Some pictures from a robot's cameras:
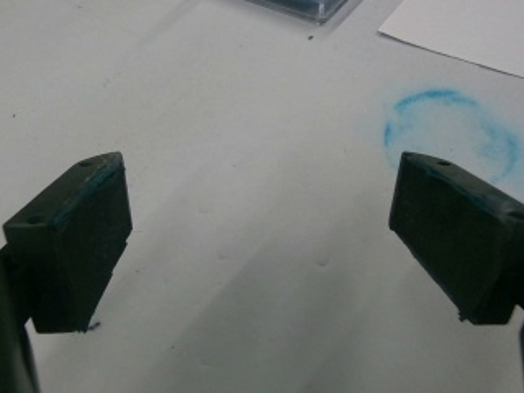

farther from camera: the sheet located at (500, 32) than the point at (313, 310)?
Yes.
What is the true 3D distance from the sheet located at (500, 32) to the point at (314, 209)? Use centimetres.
11.8
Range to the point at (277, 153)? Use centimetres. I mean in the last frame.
15.0
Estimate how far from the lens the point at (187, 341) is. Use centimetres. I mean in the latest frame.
11.9
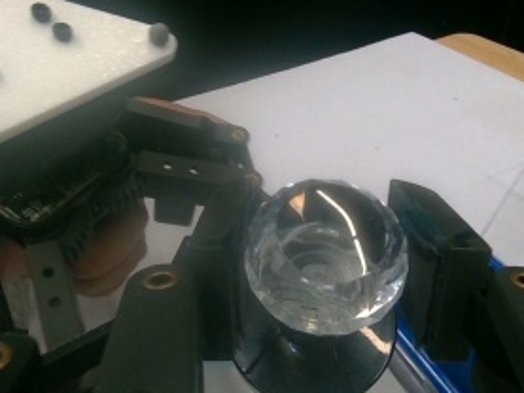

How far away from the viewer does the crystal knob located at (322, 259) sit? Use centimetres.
8.5
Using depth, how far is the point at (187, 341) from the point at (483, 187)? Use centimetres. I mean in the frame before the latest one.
9.8
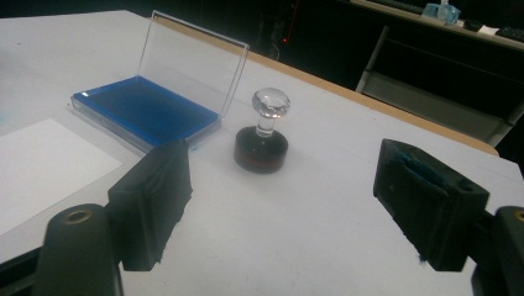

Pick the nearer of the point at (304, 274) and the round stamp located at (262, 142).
point at (304, 274)
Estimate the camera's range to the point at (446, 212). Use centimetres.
6.8
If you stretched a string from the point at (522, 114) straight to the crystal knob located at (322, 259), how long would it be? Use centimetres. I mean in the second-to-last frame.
38.6
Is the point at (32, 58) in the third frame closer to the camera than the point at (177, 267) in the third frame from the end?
No.
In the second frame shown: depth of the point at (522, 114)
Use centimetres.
37.7
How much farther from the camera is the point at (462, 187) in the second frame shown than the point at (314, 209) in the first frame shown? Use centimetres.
17.5
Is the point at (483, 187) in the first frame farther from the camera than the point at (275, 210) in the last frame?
No.
